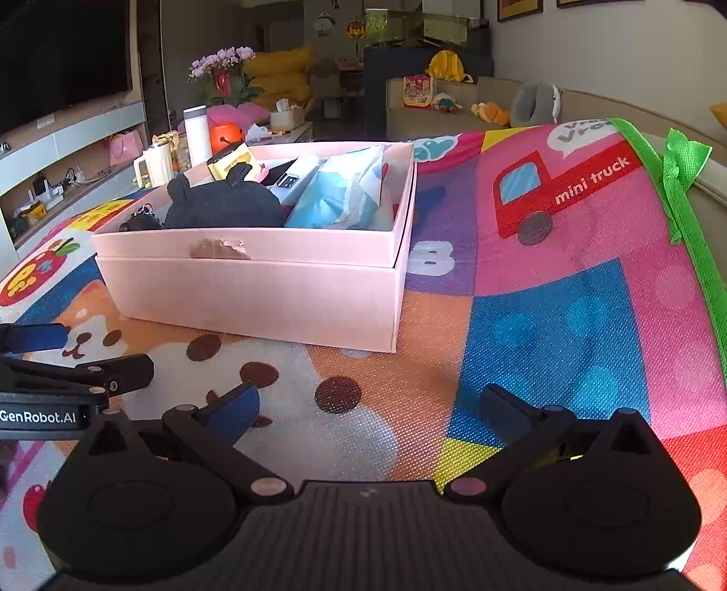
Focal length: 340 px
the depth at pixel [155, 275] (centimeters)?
16.6 centimeters
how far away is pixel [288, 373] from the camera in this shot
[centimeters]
16.5 centimeters
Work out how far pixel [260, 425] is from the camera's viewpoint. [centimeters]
14.1 centimeters
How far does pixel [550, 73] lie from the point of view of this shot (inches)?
51.4 inches
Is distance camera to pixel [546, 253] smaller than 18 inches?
yes
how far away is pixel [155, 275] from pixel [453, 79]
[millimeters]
2441 millimeters
